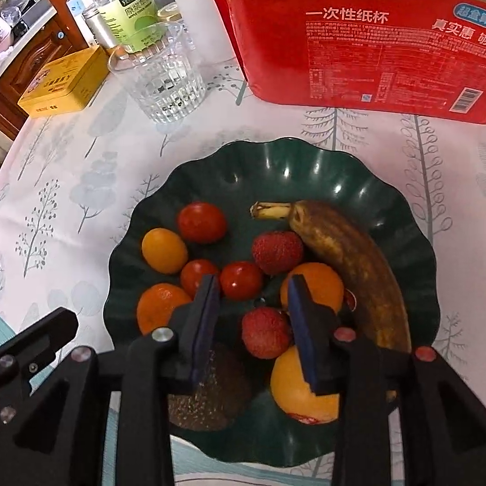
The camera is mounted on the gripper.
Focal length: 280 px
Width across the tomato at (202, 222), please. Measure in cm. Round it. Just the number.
4
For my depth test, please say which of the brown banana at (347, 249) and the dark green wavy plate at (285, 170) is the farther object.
dark green wavy plate
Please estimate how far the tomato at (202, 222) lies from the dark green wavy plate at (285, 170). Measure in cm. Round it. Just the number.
8
